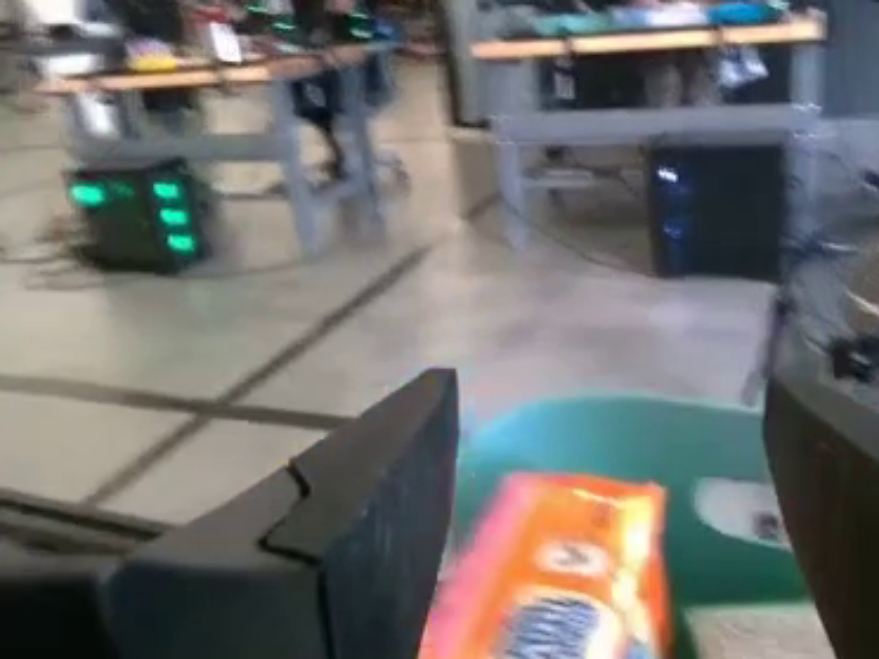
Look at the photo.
How far should the end effector advance along its axis to be level with the orange box seen at (551, 586)? Give it in cm. Return JSON.
=> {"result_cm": 2}
how much left or right till im lined up with the orange box seen at (551, 586)
Give it in cm. Return JSON. Use signs: + is right.
=> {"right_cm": -1}
